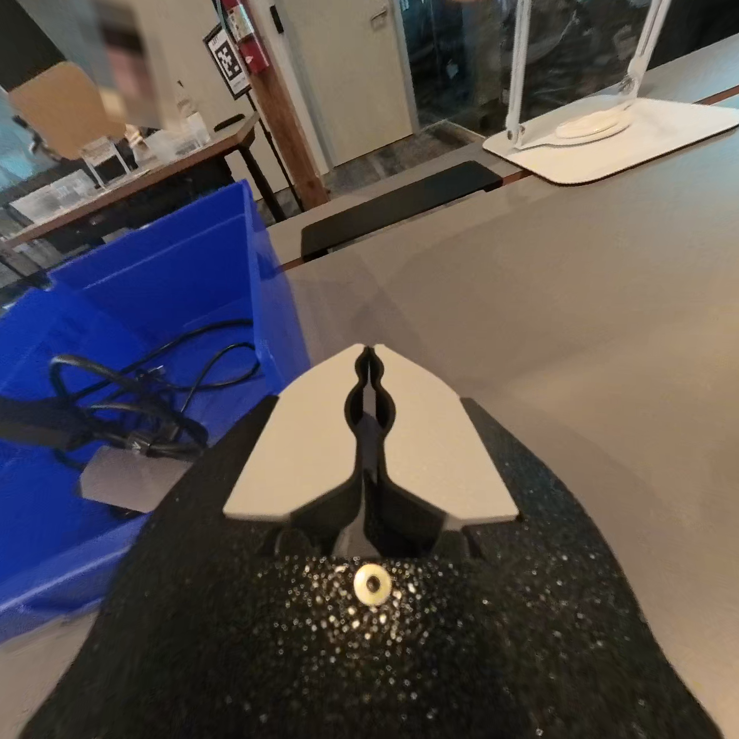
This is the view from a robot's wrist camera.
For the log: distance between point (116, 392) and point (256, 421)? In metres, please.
0.264 m
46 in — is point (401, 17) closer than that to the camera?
no
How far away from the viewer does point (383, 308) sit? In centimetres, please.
26.8 cm
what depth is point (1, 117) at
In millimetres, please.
2734 mm
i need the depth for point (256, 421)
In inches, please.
3.4 in
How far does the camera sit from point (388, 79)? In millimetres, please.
2893 mm
